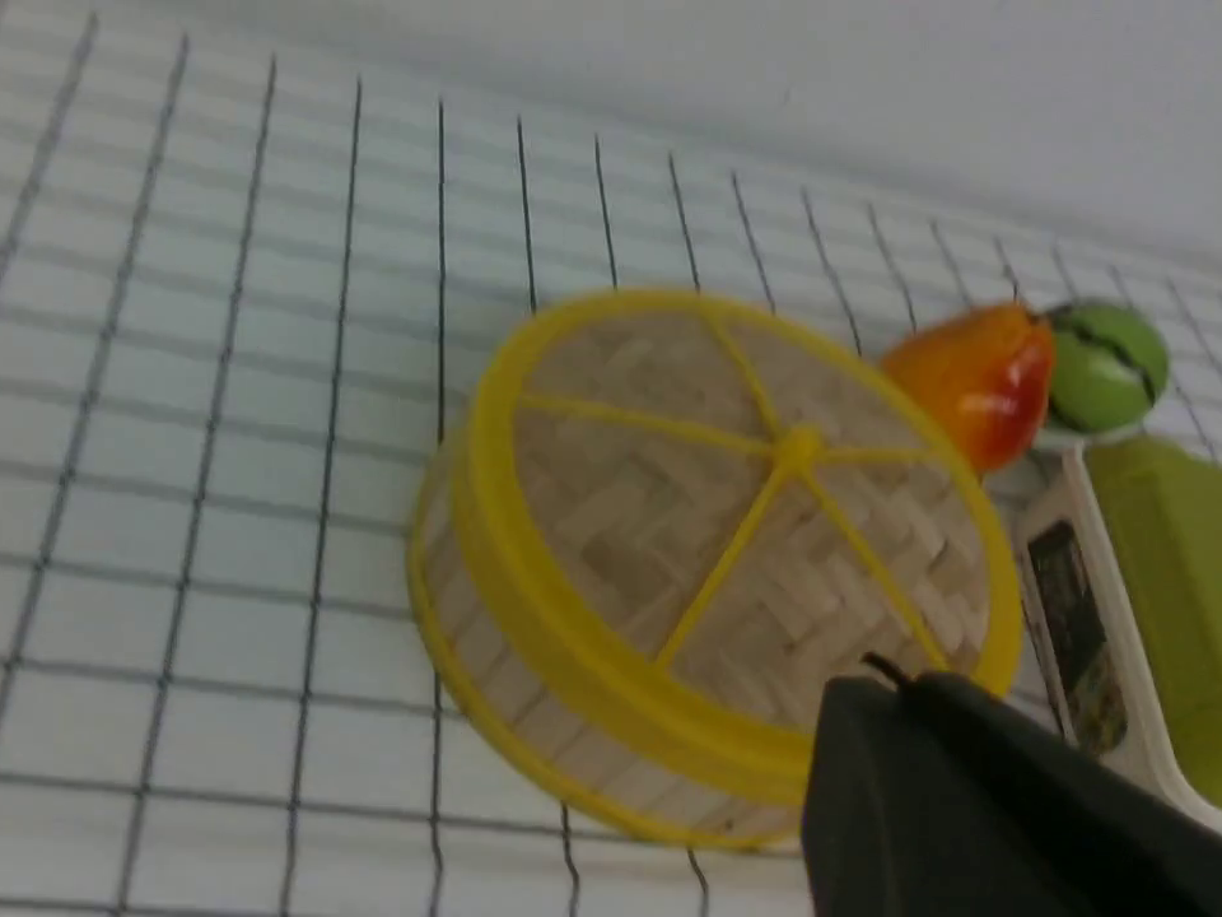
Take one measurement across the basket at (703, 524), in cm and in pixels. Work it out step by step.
Actual size ≈ 21.7 cm
Edges: (464, 710), (914, 406)
Size in the image = sqrt((914 - 464)^2 + (710 - 406)^2) = 543 px
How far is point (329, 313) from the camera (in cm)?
53.4
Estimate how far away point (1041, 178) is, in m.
0.769
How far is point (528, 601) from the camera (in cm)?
37.0
